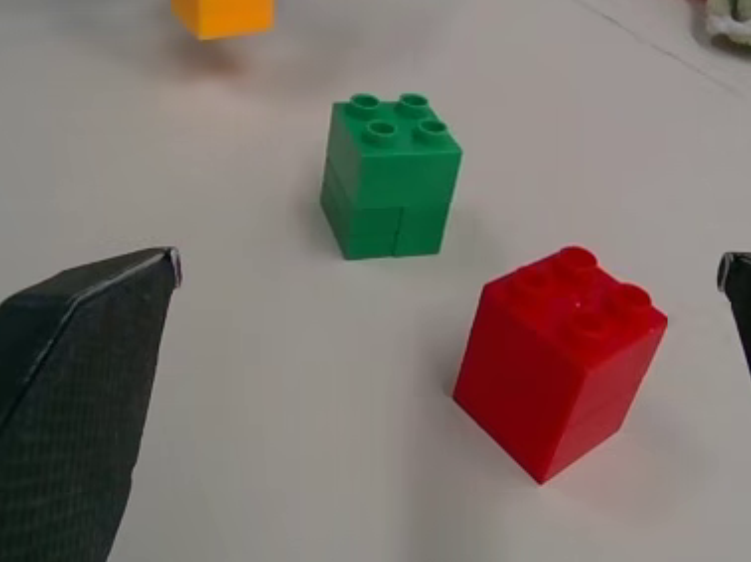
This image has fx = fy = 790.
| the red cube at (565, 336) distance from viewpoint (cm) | 16.8 |
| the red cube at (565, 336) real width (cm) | 4.8 |
